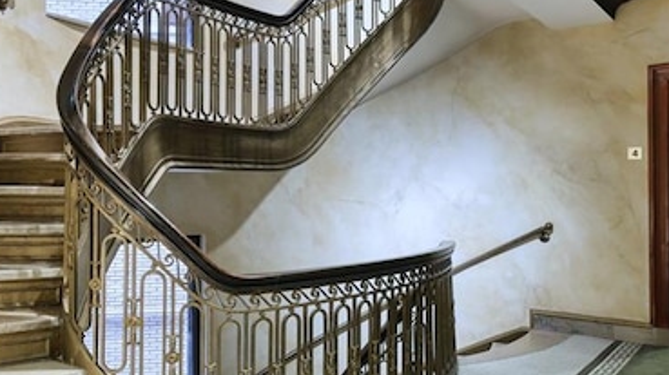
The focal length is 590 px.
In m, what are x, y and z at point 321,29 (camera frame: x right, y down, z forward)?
(-0.11, -1.29, 4.83)

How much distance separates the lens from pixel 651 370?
389 cm

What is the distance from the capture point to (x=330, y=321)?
253cm

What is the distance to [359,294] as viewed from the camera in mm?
2689

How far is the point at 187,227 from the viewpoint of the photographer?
16.5ft

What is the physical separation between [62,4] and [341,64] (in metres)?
2.15

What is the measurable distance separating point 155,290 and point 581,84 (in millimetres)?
3916

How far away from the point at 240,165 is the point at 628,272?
304 centimetres

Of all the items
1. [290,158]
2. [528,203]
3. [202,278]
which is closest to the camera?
[202,278]

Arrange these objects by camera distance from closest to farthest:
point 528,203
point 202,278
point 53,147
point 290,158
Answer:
point 202,278, point 53,147, point 290,158, point 528,203

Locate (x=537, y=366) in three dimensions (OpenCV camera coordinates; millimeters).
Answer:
(1322, 1178, 3947)

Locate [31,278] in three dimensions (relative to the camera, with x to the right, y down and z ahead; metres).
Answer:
(-1.18, 0.35, 2.21)

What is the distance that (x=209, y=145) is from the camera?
12.0 feet

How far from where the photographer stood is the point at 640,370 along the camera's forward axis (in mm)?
3882

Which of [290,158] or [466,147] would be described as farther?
[466,147]

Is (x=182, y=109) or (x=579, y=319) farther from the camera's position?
(x=579, y=319)

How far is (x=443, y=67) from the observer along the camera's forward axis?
5.42m

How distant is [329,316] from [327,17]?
2.80 meters

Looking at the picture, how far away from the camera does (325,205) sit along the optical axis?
18.8 feet

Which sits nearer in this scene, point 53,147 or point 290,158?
point 53,147

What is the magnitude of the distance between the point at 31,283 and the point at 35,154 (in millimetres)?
1104

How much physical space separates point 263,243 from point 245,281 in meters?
3.27

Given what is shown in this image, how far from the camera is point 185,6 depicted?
3654 millimetres
